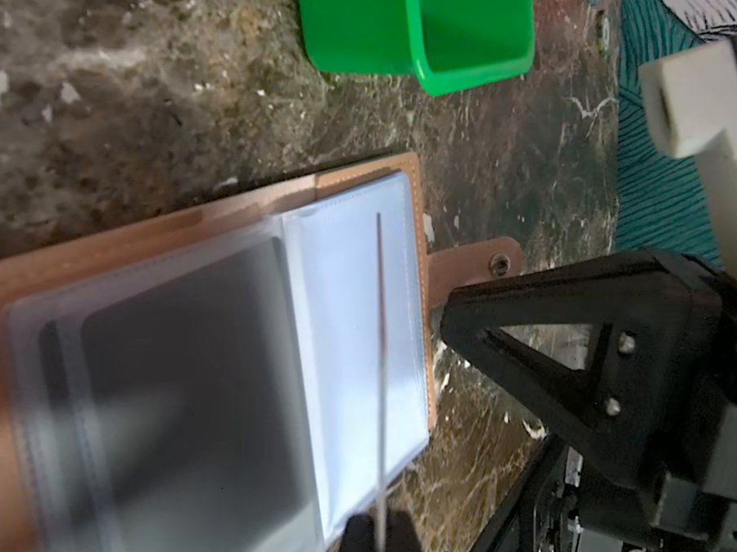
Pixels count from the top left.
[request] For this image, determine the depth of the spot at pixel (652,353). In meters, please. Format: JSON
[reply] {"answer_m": 0.179}
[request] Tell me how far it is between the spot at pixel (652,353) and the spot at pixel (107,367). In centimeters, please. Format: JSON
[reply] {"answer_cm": 15.8}
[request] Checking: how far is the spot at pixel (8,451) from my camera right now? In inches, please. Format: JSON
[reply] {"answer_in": 3.6}
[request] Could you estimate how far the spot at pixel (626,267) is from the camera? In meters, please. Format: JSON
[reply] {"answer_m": 0.200}
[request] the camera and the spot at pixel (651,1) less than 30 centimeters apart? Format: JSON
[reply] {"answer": false}
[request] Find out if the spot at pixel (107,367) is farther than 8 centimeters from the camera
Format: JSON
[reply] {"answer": true}
